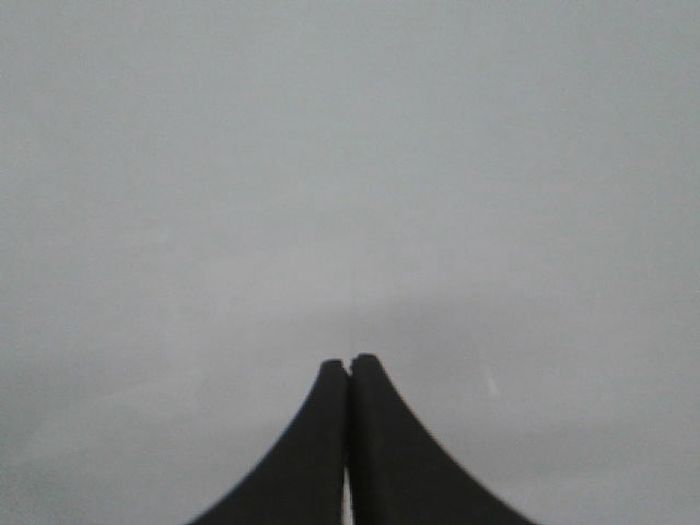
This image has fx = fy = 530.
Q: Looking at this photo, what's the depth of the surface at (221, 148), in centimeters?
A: Approximately 26.1 cm
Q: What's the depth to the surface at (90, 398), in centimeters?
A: Approximately 26.4 cm
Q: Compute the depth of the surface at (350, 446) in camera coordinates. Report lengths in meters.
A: Approximately 0.094 m
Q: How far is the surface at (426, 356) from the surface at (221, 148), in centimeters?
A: Approximately 14.2 cm
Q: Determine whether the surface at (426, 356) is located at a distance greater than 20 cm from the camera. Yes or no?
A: Yes
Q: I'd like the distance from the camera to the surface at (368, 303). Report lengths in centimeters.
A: Approximately 25.6 cm
